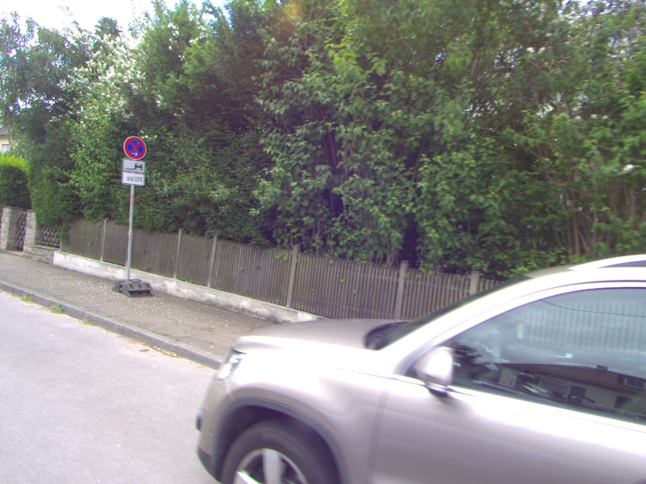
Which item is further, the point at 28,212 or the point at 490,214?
the point at 28,212

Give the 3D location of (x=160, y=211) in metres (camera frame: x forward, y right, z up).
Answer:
(8.53, -3.26, 0.60)

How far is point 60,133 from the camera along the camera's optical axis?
10194mm

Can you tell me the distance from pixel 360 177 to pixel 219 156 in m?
2.85

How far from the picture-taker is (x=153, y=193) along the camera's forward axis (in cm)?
857

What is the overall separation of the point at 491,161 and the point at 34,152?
10.8 m

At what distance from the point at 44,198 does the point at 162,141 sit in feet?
15.0

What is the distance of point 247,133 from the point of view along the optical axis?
7.38 metres

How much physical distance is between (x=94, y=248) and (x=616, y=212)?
10.3m

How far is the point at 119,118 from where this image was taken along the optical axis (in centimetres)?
881

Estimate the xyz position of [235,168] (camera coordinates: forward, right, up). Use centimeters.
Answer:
(746, -154, 124)

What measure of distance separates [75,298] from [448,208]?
621cm

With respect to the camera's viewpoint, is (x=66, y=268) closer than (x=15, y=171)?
Yes

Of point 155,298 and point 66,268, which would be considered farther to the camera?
point 66,268

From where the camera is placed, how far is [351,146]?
5.84 m

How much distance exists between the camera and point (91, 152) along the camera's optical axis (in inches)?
376

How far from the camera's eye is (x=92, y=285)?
28.6 feet

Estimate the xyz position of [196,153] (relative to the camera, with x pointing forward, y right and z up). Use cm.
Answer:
(770, -228, 154)

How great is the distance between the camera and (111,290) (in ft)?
27.1

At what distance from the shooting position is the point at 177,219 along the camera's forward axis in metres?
8.73

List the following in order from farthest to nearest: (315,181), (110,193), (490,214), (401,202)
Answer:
(110,193)
(315,181)
(401,202)
(490,214)

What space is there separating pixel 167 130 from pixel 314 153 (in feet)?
12.2

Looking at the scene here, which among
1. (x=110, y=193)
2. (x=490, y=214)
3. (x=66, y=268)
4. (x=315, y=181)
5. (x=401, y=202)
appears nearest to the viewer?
(x=490, y=214)
